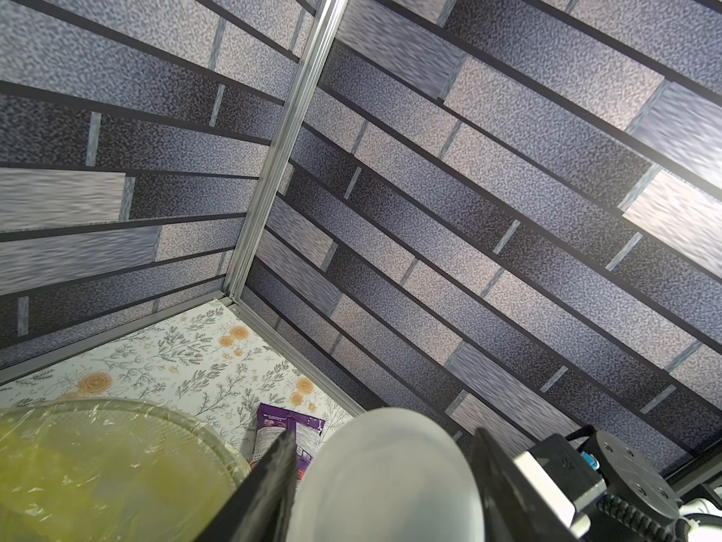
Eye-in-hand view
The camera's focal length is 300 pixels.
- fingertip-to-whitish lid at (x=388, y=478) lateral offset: Right by 0.2 cm
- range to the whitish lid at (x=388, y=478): 8.3 cm
